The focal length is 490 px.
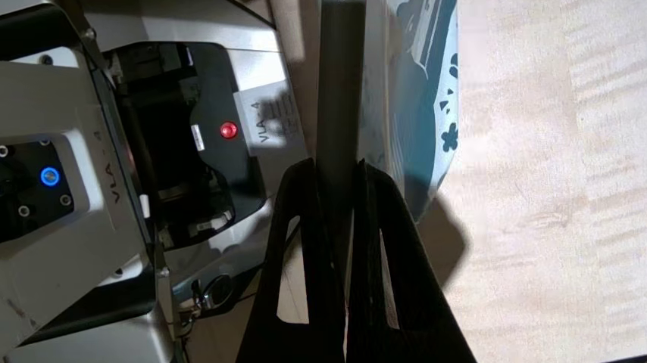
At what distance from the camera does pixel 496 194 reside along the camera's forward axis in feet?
0.82

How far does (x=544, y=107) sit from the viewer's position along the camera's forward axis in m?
0.24

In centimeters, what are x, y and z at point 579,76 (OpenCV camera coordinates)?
(12.2, -5.1, 24.2)

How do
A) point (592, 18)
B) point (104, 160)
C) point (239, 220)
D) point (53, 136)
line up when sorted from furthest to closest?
1. point (239, 220)
2. point (104, 160)
3. point (53, 136)
4. point (592, 18)

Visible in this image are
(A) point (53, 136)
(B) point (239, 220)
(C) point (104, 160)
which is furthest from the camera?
(B) point (239, 220)

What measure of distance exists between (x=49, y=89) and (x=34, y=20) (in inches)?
3.44

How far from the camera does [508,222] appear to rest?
253 millimetres

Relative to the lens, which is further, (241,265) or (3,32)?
(241,265)

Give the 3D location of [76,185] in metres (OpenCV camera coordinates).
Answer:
(-0.190, 0.003, 0.364)

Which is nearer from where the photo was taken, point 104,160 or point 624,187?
point 624,187

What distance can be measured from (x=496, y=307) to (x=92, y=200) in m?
0.28

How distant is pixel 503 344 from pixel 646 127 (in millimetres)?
130

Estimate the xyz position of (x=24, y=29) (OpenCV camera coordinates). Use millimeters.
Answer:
(-234, -120, 369)

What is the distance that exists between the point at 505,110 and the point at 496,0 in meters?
0.05

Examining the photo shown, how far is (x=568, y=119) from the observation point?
245mm

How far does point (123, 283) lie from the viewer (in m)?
0.41

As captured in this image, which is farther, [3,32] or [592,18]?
[3,32]

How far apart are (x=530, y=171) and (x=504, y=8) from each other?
0.260ft

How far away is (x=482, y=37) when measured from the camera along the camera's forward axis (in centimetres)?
23.8

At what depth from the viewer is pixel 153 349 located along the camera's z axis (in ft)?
1.33

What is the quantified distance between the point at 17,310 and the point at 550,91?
0.911 feet

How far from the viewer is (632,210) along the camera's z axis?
252 mm

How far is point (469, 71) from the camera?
0.24 m
